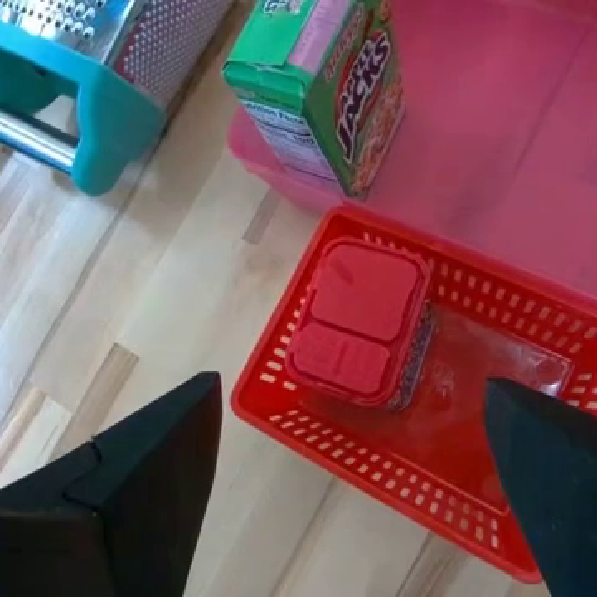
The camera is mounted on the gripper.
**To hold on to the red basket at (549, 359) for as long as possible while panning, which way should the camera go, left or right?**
right

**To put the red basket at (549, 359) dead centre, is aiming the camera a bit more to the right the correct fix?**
yes

